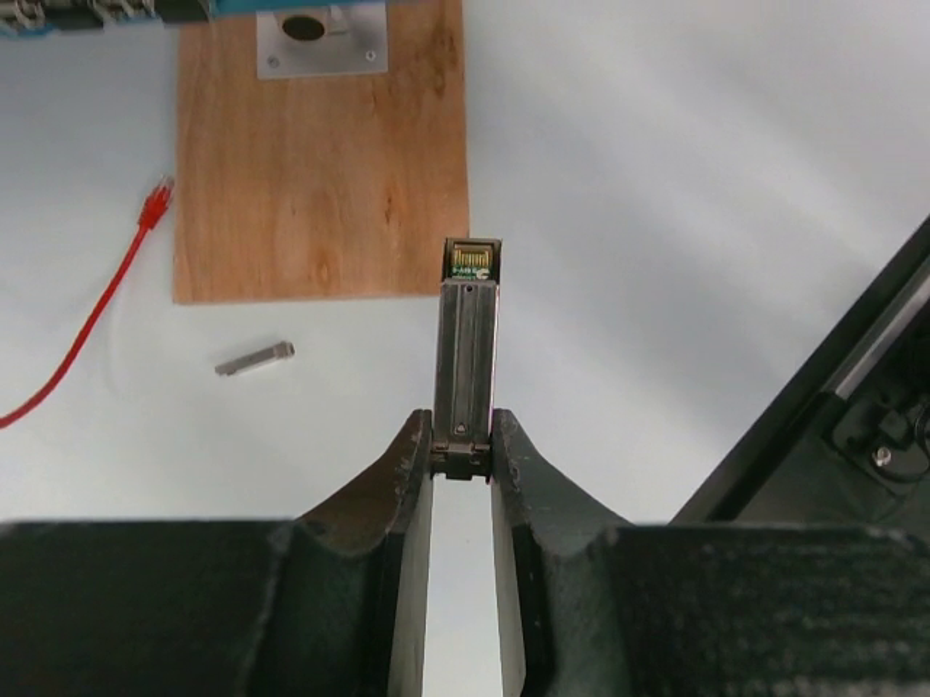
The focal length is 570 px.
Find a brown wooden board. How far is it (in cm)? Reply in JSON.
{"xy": [324, 185], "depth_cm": 42.1}
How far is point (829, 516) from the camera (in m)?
0.409
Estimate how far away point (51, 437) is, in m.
0.422
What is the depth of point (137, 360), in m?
0.425
